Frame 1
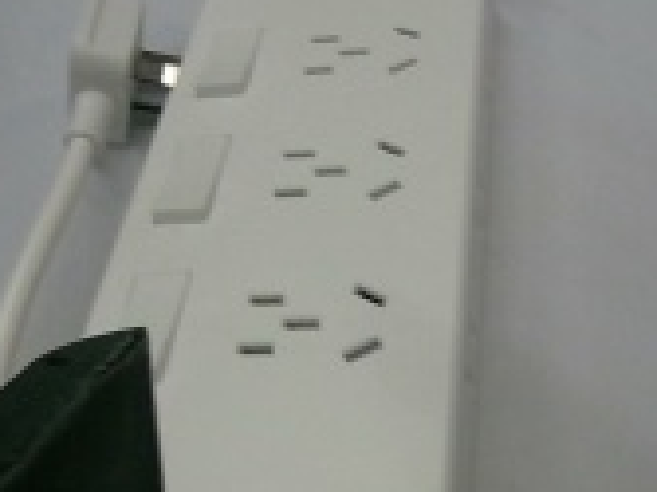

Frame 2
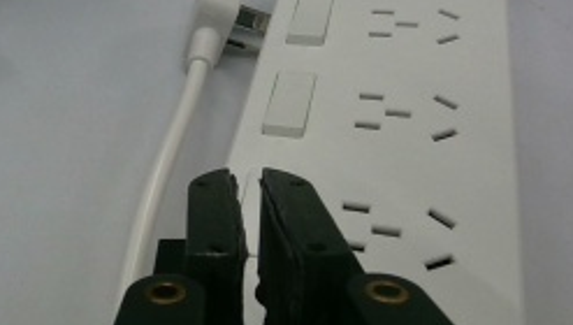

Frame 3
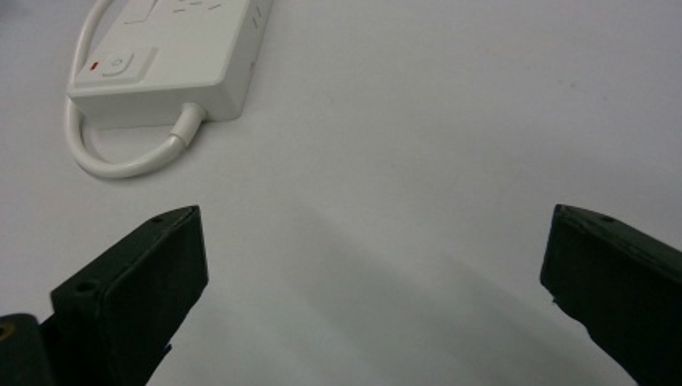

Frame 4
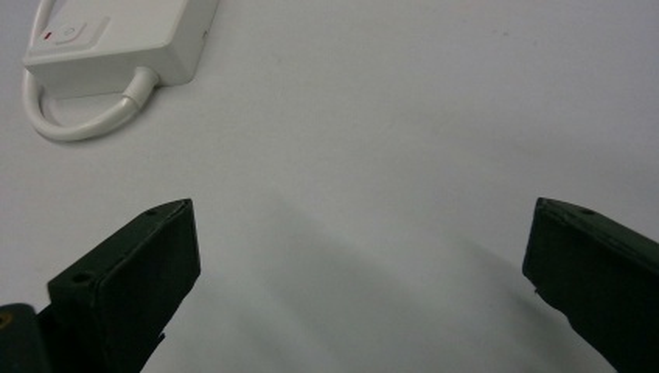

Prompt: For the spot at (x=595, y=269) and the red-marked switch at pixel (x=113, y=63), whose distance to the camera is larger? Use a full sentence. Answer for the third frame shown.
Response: In terms of distance to the camera, between the spot at (x=595, y=269) and the red-marked switch at pixel (x=113, y=63) the larger belongs to the red-marked switch at pixel (x=113, y=63).

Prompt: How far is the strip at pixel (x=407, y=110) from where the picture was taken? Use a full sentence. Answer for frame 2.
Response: The scene depth at the strip at pixel (x=407, y=110) is 0.174 metres.

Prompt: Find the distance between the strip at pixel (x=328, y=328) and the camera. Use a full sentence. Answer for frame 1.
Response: In camera coordinates, the strip at pixel (x=328, y=328) has a depth of 0.182 metres.

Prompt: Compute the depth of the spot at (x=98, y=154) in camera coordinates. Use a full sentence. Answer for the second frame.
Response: The camera sees the spot at (x=98, y=154) at a depth of 0.199 metres.

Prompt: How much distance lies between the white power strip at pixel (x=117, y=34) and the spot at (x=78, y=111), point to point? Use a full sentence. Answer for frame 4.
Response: The actual distance between the white power strip at pixel (x=117, y=34) and the spot at (x=78, y=111) is close to 0.049 metres.

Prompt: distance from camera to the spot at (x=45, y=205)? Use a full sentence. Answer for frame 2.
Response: Relative to the camera, the spot at (x=45, y=205) sits at a depth of 0.185 metres.

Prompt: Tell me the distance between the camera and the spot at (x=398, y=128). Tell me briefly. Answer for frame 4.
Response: The spot at (x=398, y=128) sits 0.149 metres from the camera.

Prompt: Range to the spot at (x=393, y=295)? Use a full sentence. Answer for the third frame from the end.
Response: From the lens, the spot at (x=393, y=295) is about 0.073 metres away.

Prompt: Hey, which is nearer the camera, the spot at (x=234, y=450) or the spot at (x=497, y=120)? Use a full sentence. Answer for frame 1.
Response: Between the spot at (x=234, y=450) and the spot at (x=497, y=120), the lens is nearest to the spot at (x=234, y=450).

